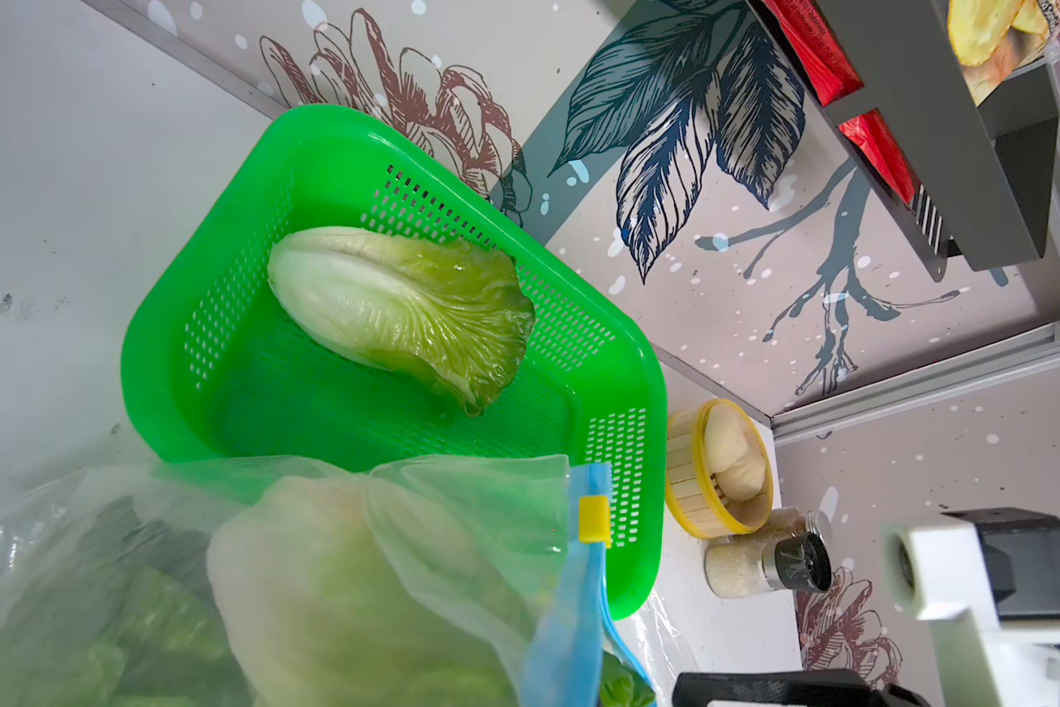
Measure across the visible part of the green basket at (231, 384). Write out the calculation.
Physical span ≈ 38.5 cm
Edges: (177, 257), (665, 426)
Span in the image = sqrt((665 - 177)^2 + (426 - 257)^2) = 516 px
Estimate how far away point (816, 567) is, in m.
0.537
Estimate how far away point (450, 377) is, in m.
0.355
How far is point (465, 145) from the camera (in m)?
0.474
